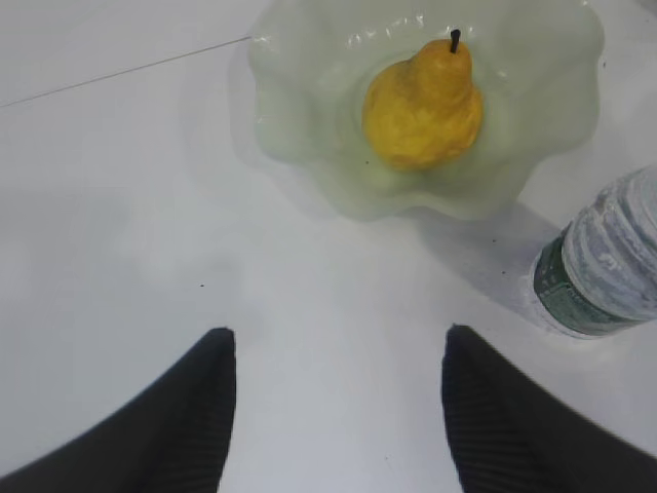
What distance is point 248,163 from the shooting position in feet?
1.205

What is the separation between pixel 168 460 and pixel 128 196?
0.325m

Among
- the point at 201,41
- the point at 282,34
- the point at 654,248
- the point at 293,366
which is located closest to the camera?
the point at 654,248

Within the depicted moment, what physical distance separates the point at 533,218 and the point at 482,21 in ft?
0.484

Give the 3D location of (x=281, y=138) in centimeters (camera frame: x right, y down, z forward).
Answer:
(-3.0, -5.9, 32.3)

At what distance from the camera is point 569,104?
12.04 inches

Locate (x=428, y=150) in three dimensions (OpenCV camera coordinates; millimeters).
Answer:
(60, -48, 304)

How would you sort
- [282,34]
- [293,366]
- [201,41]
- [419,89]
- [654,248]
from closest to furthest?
[654,248] < [419,89] < [293,366] < [282,34] < [201,41]

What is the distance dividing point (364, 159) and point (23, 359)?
26.7 cm

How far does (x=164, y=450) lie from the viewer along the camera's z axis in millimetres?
74

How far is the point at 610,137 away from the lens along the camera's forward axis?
0.340 m

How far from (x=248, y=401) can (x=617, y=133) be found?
0.297 meters

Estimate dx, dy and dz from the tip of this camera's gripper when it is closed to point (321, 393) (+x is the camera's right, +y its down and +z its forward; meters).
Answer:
(-0.007, 0.068, 0.187)

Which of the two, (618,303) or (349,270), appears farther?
(349,270)

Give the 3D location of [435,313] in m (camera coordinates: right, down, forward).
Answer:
(0.066, 0.052, 0.314)

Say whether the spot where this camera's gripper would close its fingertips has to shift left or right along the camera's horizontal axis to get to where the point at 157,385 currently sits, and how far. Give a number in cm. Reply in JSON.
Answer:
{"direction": "left", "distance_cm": 3.3}

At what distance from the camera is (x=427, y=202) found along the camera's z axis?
0.282 meters

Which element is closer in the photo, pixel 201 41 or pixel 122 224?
pixel 122 224

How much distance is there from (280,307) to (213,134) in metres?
0.144

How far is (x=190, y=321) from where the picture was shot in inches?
13.12

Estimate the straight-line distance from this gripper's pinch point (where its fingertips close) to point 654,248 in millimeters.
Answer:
131

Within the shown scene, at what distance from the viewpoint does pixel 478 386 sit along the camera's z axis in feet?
0.309

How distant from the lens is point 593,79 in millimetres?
299

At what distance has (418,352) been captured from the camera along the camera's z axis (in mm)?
308

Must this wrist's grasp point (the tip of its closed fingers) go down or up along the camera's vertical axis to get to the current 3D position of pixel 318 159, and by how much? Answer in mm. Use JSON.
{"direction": "up", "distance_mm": 77}

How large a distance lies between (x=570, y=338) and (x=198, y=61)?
333mm

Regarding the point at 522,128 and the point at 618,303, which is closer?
the point at 618,303
